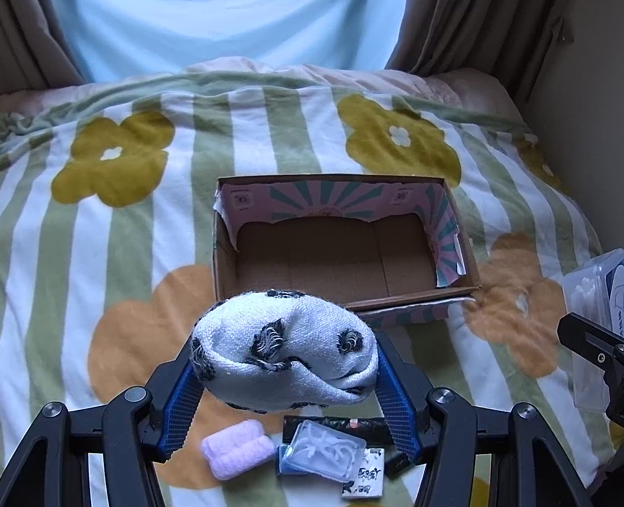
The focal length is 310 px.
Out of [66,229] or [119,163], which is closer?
[66,229]

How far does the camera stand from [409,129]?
575mm

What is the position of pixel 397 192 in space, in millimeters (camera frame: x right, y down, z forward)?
(122, -86, 417)

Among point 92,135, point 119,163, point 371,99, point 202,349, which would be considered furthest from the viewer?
point 371,99

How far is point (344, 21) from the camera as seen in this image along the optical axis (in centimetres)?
78.1

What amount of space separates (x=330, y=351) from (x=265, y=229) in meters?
0.36

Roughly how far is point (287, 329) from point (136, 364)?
1.110 ft

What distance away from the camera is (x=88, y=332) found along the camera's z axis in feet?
1.05

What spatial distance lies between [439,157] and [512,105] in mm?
503

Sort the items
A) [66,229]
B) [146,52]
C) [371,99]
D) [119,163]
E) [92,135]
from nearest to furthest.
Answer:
[66,229]
[119,163]
[92,135]
[371,99]
[146,52]

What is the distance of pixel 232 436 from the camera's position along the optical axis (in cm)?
27.4

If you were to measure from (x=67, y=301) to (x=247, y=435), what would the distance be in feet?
1.02

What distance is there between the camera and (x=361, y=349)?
0.318 ft

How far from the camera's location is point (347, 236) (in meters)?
0.46

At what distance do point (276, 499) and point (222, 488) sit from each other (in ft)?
0.21

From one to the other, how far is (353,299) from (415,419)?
35.4 cm

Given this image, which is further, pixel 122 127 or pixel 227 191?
pixel 122 127

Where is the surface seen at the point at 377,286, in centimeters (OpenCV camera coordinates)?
(9.5, 4.8, 43.3)

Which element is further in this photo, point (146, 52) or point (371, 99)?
point (146, 52)

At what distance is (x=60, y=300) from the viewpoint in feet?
1.07

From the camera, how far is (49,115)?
0.50m

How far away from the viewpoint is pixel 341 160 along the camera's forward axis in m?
0.51

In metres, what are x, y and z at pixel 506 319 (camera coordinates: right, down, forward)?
(0.335, 0.109, 0.438)
